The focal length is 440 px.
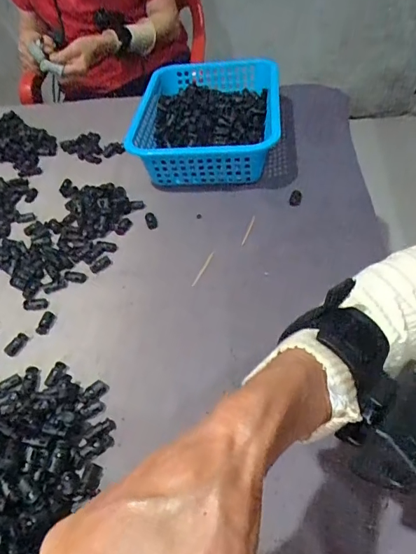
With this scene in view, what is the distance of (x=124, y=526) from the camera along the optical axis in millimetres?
144

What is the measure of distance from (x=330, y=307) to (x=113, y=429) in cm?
27.0

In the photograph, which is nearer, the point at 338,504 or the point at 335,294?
the point at 335,294

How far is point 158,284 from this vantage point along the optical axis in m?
0.54

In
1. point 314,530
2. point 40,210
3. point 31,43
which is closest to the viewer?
point 314,530

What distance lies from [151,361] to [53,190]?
0.38 m

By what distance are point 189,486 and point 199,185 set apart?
0.55m

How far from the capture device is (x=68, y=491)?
36.8 centimetres

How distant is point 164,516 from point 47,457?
0.910ft

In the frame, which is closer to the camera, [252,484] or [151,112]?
[252,484]

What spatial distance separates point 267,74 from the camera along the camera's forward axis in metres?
0.73

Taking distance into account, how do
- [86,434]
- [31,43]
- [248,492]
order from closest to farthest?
1. [248,492]
2. [86,434]
3. [31,43]

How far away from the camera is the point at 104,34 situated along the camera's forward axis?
95.0 centimetres

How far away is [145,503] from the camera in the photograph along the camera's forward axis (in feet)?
0.49

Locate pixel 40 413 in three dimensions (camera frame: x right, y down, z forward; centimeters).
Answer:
(-15.7, 12.9, 41.2)

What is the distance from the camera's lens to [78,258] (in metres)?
0.58

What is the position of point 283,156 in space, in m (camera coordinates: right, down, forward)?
(0.119, -0.190, 0.689)

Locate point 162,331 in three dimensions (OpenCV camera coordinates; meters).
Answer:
(-0.051, 0.062, 0.491)

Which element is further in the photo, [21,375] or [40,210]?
[40,210]

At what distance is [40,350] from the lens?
485mm

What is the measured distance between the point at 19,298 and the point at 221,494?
457 millimetres

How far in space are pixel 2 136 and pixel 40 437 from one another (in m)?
0.62

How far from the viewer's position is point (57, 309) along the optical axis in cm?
52.4
